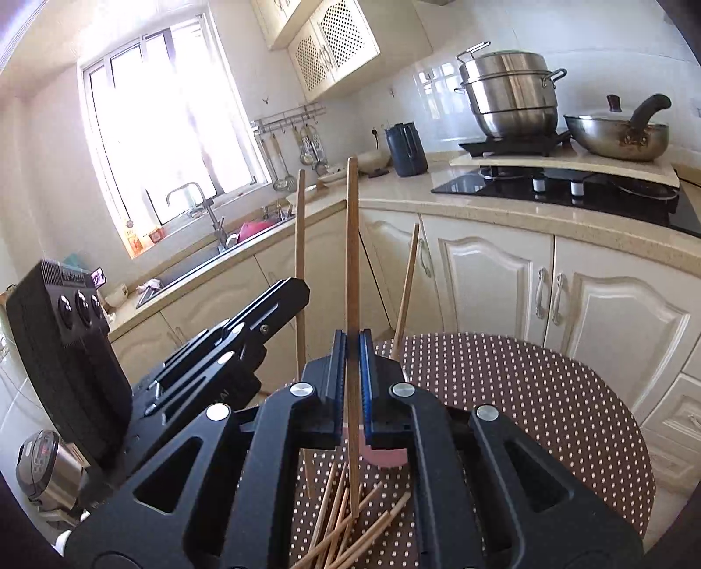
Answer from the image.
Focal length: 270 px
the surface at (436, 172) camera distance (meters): 1.006
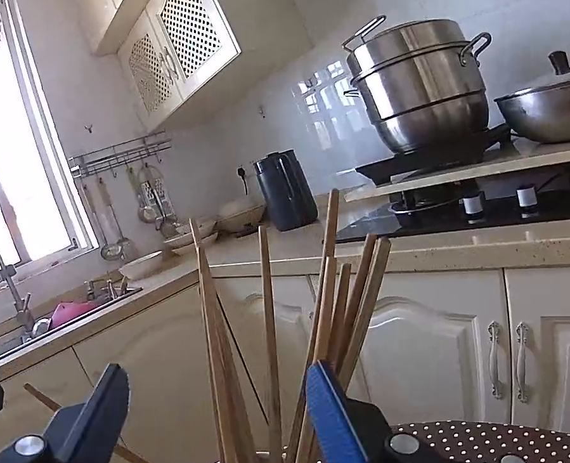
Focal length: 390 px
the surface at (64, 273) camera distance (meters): 1.335
